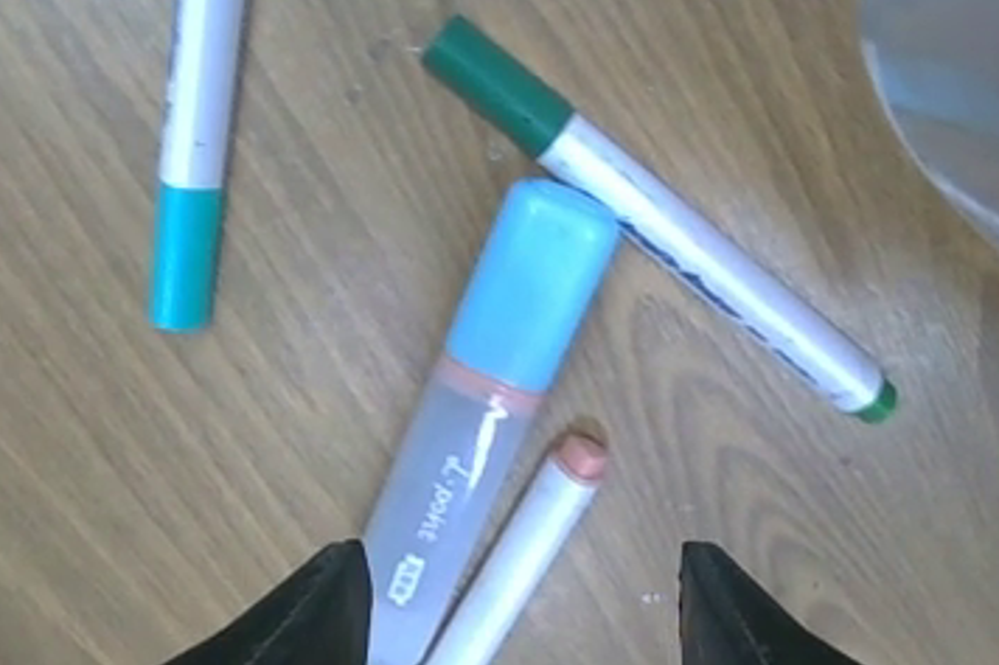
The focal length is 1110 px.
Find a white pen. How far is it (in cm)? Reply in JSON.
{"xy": [554, 503], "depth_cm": 24.4}
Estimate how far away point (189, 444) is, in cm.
24.7
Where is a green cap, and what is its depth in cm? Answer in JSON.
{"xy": [467, 63], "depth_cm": 21.2}
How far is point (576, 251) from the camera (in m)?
0.22
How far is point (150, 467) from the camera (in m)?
0.25
